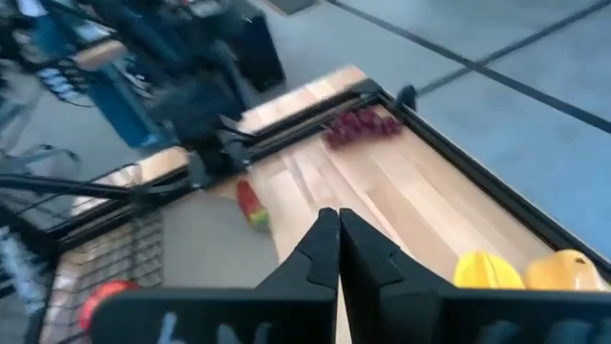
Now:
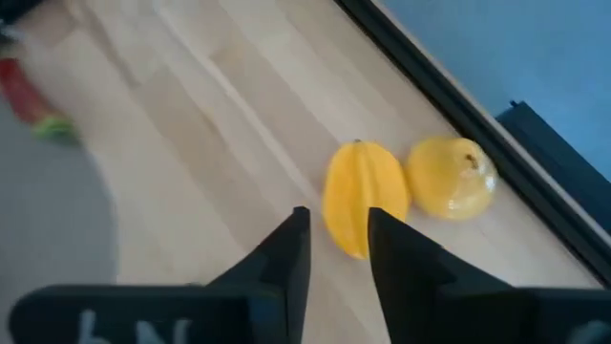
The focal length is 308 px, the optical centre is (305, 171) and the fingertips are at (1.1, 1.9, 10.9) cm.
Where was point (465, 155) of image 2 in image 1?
[574, 259]
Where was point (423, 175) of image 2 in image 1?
[540, 282]
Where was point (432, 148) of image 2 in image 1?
[546, 260]
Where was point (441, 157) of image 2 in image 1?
[555, 265]
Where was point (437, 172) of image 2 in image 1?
[554, 277]
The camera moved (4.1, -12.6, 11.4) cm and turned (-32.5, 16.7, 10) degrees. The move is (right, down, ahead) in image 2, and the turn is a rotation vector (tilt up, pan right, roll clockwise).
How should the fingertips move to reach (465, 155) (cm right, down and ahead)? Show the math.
Same point in image 1: (574, 259)
Lens distortion: small
Without the rotation = (574, 259) rotated by (32.5, -16.7, -10) degrees = (446, 44)
Parallax in y = 44 − 155 = -111 px
Pixels from centre = 44 − 171 = -127 px
Depth = (focal length × move down − pixels from centre × move ahead) / parallax = (308 × (-12.6) − (-127) × 11.4) / (-111) = (-3880.8 − (-1447.8)) / (-111) = -2433 / (-111) = 21.9 cm
Right of the camera = (x − centre x) × depth / focal length = (465 − 305) × 21.9 / 308 = 11.4 cm
Down from the camera = (y − centre y) × depth / focal length = (155 − 171) × 21.9 / 308 = -1.1 cm
From the fingertips = (right, down, depth) − fingertips = (11.4, -1.1, 21.9) − (1.1, 1.9, 10.9) = (10.3, -3.0, 11.0) cm
Is that point where the fingertips would close? no
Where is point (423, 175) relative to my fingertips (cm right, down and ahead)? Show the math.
Same point in image 1: (540, 282)
Lens distortion: small
Without the rotation = (540, 282) rotated by (32.5, -16.7, -10) degrees = (418, 69)
Parallax in y = 69 − 175 = -106 px
Pixels from centre = 69 − 171 = -102 px
Depth = (focal length × move down − pixels from centre × move ahead) / parallax = (308 × (-12.6) − (-102) × 11.4) / (-106) = (-3880.8 − (-1162.8)) / (-106) = -2718 / (-106) = 25.6 cm
Right of the camera = (x − centre x) × depth / focal length = (423 − 305) × 25.6 / 308 = 9.8 cm
Down from the camera = (y − centre y) × depth / focal length = (175 − 171) × 25.6 / 308 = 0.3 cm
From the fingertips = (right, down, depth) − fingertips = (9.8, 0.3, 25.6) − (1.1, 1.9, 10.9) = (8.7, -1.6, 14.7) cm
Is that point where the fingertips would close? no
